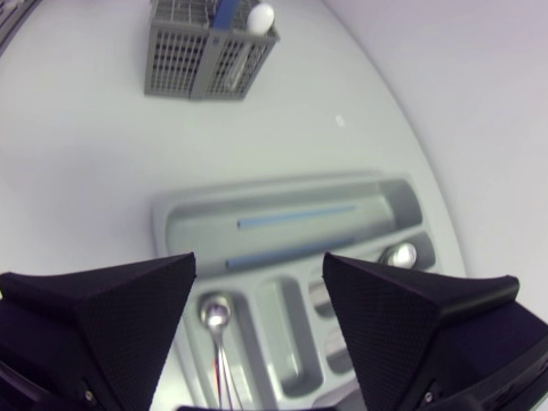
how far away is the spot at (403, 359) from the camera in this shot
approximately 5.4 cm

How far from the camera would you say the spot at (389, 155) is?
approximately 46.1 cm

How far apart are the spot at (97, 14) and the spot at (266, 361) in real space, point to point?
approximately 59.6 cm

